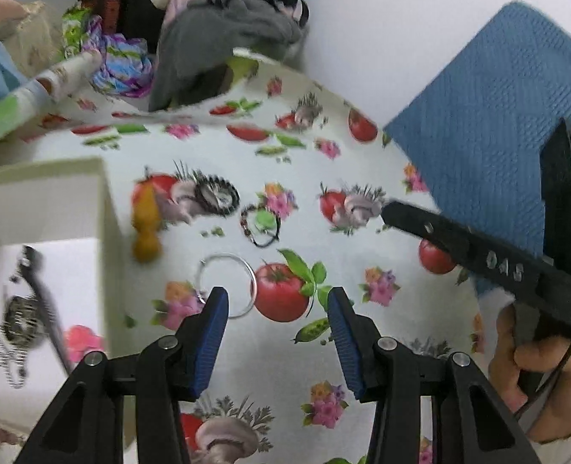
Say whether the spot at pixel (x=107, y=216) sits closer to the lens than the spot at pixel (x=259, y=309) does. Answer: Yes.
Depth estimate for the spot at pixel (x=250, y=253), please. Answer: 28.0 cm.
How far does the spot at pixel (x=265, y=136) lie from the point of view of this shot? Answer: 38.5 cm.
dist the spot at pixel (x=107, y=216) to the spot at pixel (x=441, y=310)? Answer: 36.3 cm.
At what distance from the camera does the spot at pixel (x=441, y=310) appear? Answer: 28.0 cm.
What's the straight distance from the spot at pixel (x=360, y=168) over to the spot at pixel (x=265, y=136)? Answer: 16.9 cm.
